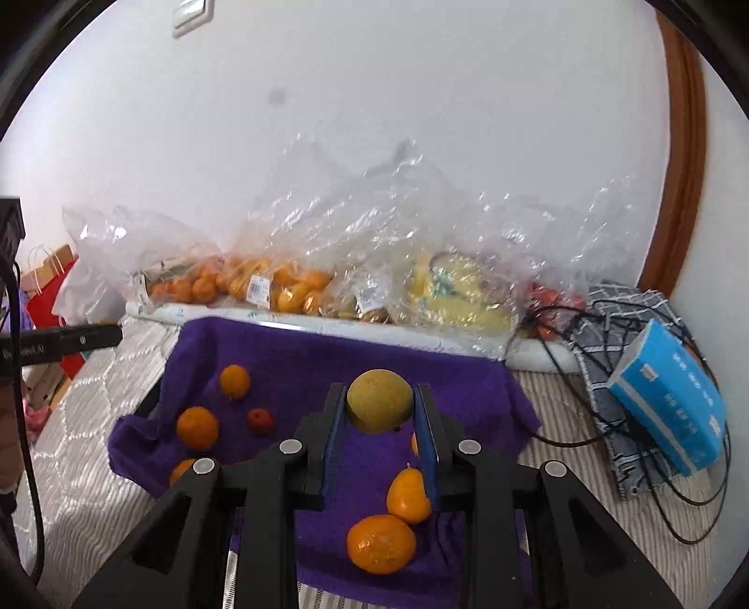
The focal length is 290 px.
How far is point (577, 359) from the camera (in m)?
0.25
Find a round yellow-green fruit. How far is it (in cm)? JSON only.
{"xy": [380, 401], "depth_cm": 10.5}
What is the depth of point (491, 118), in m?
0.28
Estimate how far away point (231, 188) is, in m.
0.38
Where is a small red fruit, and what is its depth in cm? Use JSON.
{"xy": [260, 420], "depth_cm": 21.9}
